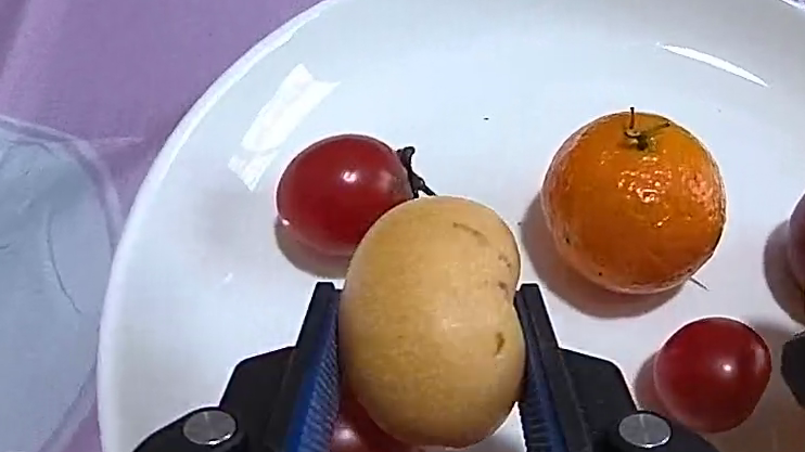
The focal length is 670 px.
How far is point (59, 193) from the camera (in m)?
0.197
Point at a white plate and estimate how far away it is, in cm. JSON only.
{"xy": [535, 25], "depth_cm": 22.3}
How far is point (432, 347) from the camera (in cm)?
9.7
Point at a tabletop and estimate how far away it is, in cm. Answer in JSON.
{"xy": [14, 3], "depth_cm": 26.5}
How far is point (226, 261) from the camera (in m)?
0.163
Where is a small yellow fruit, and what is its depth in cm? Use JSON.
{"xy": [432, 320], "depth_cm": 9.9}
